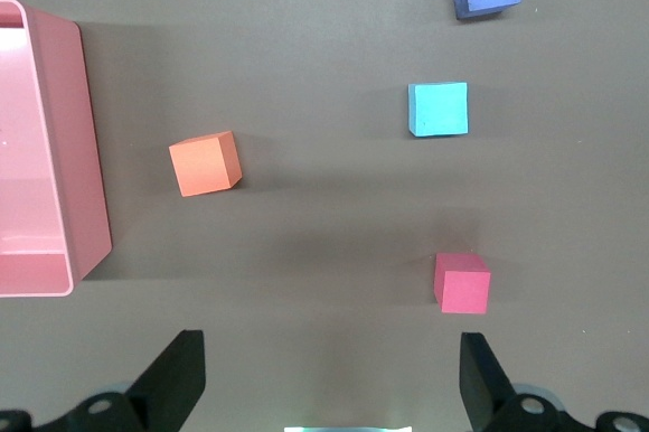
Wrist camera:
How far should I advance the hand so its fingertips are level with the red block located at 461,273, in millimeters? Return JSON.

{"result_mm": 380}

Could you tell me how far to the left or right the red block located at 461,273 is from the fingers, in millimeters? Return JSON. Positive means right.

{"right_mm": 137}

